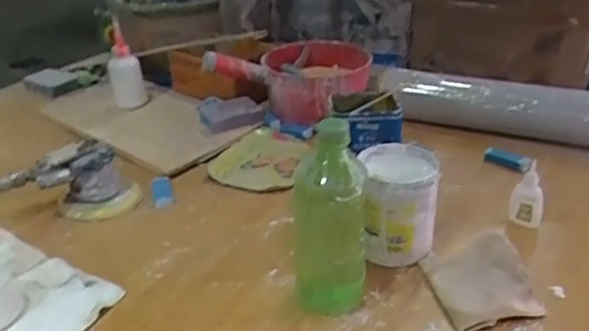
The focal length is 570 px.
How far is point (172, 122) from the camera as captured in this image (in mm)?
968

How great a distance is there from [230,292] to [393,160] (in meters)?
0.253

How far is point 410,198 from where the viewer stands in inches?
25.40

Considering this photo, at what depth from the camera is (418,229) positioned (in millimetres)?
672

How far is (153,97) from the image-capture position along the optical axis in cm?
111.3

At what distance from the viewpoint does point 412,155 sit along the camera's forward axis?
2.312 ft

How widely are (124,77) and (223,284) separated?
0.528m

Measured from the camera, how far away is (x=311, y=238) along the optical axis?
1.909 ft

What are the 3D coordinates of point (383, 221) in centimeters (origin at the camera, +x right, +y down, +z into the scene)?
(10.3, 6.5, 66.3)

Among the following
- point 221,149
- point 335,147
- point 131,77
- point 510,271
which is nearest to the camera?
point 335,147

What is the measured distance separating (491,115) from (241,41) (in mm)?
471

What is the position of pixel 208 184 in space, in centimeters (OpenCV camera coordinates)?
(-12.8, 2.8, 85.4)

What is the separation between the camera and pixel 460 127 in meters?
1.007

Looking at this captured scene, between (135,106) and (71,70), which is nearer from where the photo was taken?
(135,106)

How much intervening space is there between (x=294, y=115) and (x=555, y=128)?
442 mm

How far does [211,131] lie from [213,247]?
0.290 metres

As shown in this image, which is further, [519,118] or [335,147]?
[519,118]

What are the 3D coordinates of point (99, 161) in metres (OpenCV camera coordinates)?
(-0.269, -0.006, 0.788)

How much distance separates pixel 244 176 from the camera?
88.3 cm

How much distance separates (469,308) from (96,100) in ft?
2.708

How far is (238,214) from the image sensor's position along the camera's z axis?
799mm

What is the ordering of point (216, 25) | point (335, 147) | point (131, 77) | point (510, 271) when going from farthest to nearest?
1. point (216, 25)
2. point (131, 77)
3. point (510, 271)
4. point (335, 147)

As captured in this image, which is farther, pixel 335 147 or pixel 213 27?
pixel 213 27
